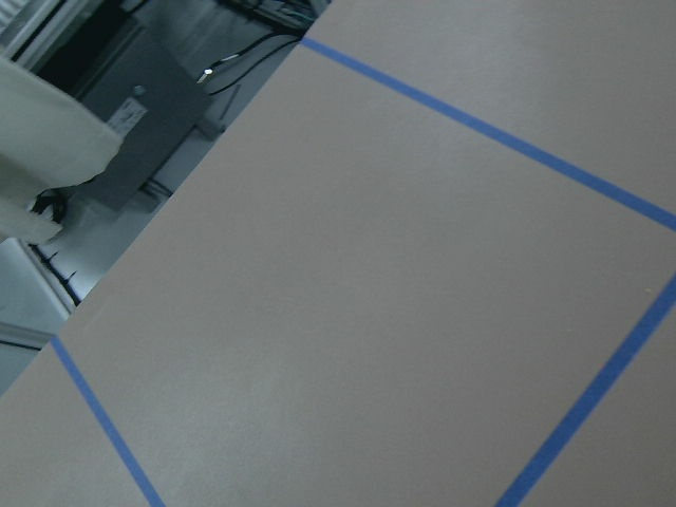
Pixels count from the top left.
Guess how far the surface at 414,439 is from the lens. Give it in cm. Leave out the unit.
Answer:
34
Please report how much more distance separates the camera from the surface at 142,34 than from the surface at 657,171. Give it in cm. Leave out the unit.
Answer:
86
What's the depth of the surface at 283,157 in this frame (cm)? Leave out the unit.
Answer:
46
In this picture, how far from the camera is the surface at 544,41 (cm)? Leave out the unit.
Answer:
40
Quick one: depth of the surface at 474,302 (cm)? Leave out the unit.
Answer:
35
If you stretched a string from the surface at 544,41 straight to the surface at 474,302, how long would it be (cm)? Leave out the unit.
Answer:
23
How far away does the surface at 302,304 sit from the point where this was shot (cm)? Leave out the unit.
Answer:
40
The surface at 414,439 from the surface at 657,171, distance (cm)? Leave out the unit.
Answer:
25
